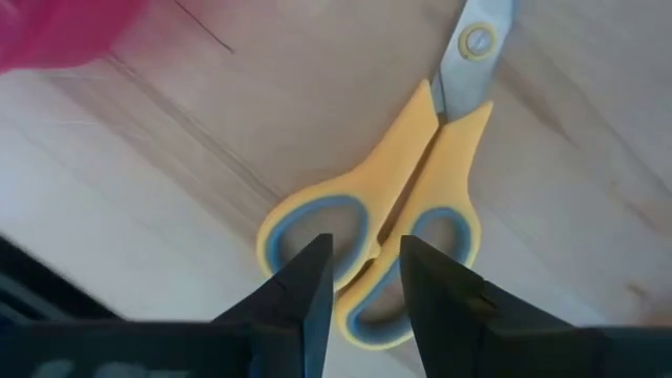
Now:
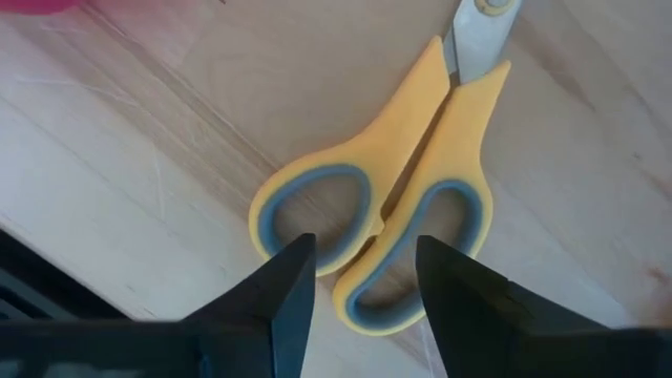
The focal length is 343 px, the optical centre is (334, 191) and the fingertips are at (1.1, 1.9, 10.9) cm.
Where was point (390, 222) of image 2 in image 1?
[386, 247]
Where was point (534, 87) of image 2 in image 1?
[517, 123]
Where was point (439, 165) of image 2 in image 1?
[430, 195]
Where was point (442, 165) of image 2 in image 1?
[433, 195]
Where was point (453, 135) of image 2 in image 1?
[442, 168]
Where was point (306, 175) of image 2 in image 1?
[309, 205]
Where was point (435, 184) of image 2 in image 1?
[426, 211]
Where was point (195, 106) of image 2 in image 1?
[205, 142]
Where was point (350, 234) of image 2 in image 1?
[349, 257]
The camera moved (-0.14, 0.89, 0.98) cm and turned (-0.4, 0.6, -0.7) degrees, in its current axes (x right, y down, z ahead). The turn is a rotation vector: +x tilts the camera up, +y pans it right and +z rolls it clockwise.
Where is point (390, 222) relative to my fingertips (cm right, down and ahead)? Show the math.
Match in image 1: (386, 247)
Lens distortion: small
Without the rotation = (386, 247) rotated by (0.4, -0.6, 0.7) degrees = (382, 245)
Disparity in y = 245 - 222 = 23 px
Pixels from centre = 245 - 191 = 54 px
Depth = (focal length * move down - pixels from centre * move ahead) / disparity = (343 * 0.89 - 54 * 0.98) / 23 = (305.27 - 52.92) / 23 = 252.35 / 23 = 11.0 cm
Right of the camera = (x - centre x) * depth / focal length = (390 - 334) * 11.0 / 343 = 1.8 cm
Down from the camera = (y - centre y) * depth / focal length = (222 - 191) * 11.0 / 343 = 1.0 cm
From the fingertips = (right, down, depth) - fingertips = (1.8, 1.0, 11.0) - (1.1, 1.9, 10.9) = (0.7, -0.9, 0.1) cm
Between the fingers? yes
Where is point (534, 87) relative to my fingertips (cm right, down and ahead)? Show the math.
Match in image 1: (517, 123)
Lens distortion: small
Without the rotation = (517, 123) rotated by (0.4, -0.6, 0.7) degrees = (513, 123)
Disparity in y = 123 - 87 = 36 px
Pixels from centre = 123 - 191 = -68 px
Depth = (focal length * move down - pixels from centre * move ahead) / disparity = (343 * 0.89 - (-68) * 0.98) / 36 = (305.27 - (-66.64)) / 36 = 371.91 / 36 = 10.3 cm
Right of the camera = (x - centre x) * depth / focal length = (534 - 334) * 10.3 / 343 = 6.0 cm
Down from the camera = (y - centre y) * depth / focal length = (87 - 191) * 10.3 / 343 = -3.1 cm
From the fingertips = (right, down, depth) - fingertips = (6.0, -3.1, 10.3) - (1.1, 1.9, 10.9) = (4.9, -5.0, -0.6) cm
Between the fingers? no
